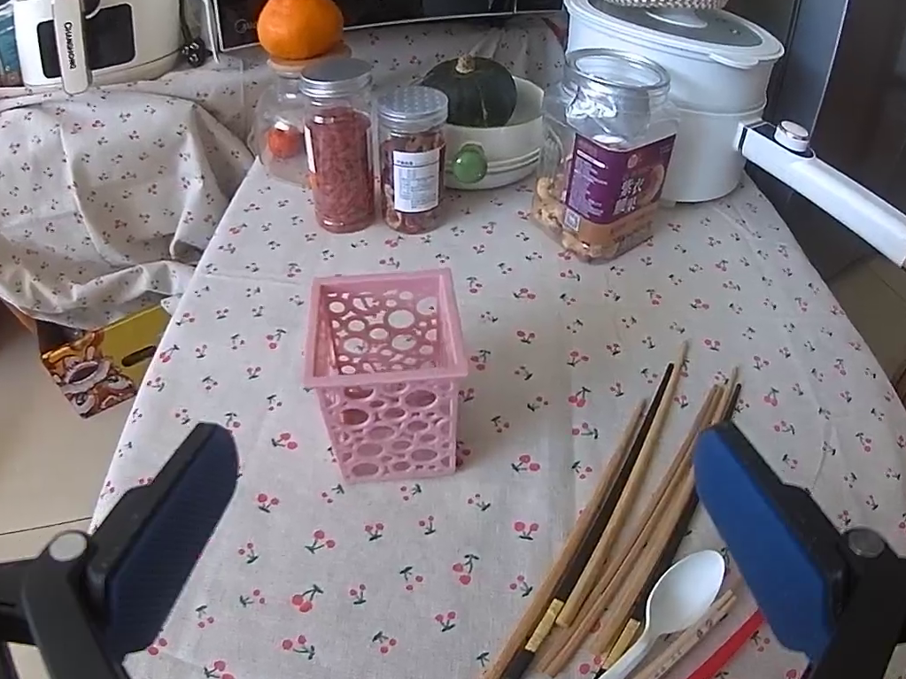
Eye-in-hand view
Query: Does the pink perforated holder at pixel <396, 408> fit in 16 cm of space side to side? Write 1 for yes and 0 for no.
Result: 1
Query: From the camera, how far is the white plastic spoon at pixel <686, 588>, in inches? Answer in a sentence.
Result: The depth of the white plastic spoon at pixel <686, 588> is 9.4 in.
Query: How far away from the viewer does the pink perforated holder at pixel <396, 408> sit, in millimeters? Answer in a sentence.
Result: The depth of the pink perforated holder at pixel <396, 408> is 266 mm.
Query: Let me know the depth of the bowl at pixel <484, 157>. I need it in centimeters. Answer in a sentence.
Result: The camera sees the bowl at pixel <484, 157> at a depth of 46.1 cm.
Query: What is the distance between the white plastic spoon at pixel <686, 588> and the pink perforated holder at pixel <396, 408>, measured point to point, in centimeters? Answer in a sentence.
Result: As the crow flies, the white plastic spoon at pixel <686, 588> to the pink perforated holder at pixel <396, 408> is 18.6 cm.
